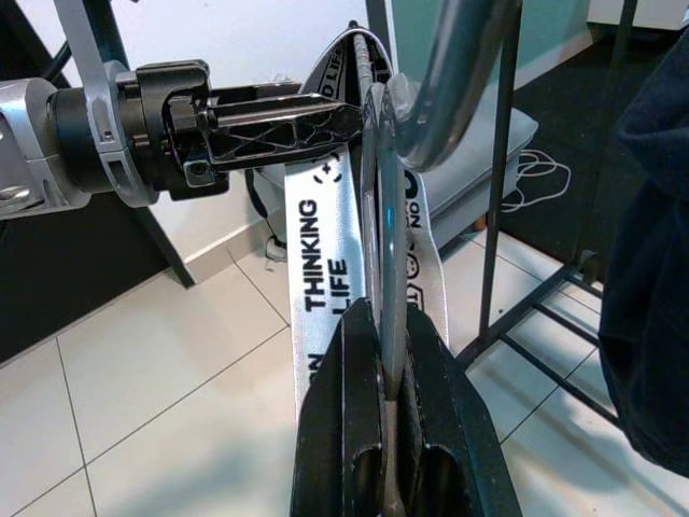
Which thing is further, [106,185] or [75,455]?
[75,455]

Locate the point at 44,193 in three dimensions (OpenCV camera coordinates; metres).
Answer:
(-0.129, -0.025, 0.187)

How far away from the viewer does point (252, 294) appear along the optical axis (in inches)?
45.98

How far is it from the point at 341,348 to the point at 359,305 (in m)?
0.014

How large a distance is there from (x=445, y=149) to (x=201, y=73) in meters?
0.149

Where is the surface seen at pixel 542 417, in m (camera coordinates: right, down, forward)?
(0.398, 0.333, 0.867)

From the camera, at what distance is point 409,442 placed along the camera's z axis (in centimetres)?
6.7

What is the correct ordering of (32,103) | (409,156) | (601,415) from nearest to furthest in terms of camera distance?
(409,156) → (32,103) → (601,415)

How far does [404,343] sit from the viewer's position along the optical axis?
0.075 meters

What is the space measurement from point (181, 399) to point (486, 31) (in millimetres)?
1085

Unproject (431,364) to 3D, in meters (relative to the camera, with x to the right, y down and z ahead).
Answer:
(0.015, 0.020, 0.075)

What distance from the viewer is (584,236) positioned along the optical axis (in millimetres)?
891

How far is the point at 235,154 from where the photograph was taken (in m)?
0.179

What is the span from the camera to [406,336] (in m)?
0.078

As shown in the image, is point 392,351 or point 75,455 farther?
point 75,455

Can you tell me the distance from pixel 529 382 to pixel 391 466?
0.948 metres

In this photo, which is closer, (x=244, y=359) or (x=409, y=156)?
(x=409, y=156)

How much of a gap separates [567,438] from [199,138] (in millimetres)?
921

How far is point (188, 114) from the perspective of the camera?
0.179m

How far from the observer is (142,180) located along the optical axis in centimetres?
19.4

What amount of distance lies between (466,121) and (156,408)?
1101 millimetres

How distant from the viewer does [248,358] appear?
104.0cm

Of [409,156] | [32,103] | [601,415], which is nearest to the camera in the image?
[409,156]
